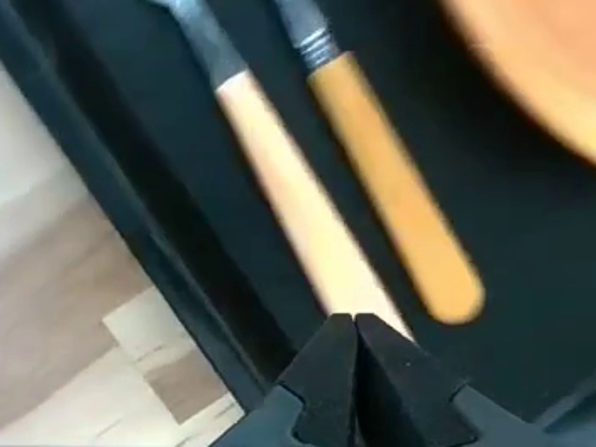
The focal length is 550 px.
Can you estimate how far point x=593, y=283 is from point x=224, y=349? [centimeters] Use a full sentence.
Point x=593, y=283 lies at a distance from point x=224, y=349 of about 14.0 centimeters.
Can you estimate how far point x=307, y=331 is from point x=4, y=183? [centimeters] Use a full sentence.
Point x=307, y=331 lies at a distance from point x=4, y=183 of about 10.4 centimeters.
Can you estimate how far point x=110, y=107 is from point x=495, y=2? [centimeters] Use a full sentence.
Point x=110, y=107 lies at a distance from point x=495, y=2 of about 12.2 centimeters.
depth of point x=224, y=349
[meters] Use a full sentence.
The estimated depth of point x=224, y=349 from the camera is 0.158 meters.
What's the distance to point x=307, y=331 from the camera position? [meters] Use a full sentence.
Looking through the camera, point x=307, y=331 is about 0.184 meters away.
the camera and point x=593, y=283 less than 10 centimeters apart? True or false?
false
